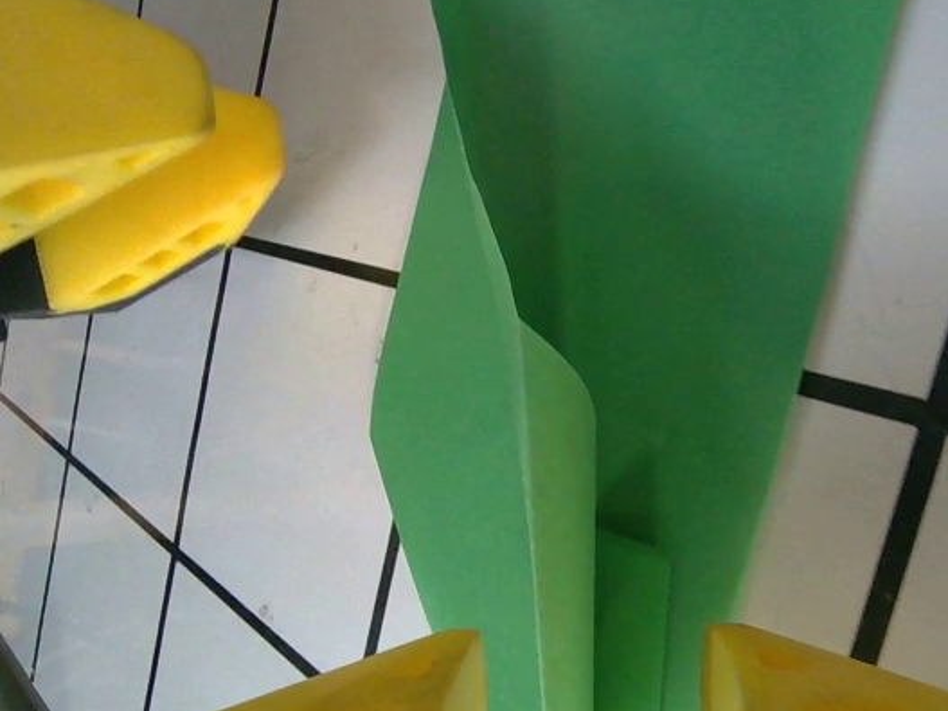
- fingertips to the bright-green paper at [650, 143]: 0.087 m
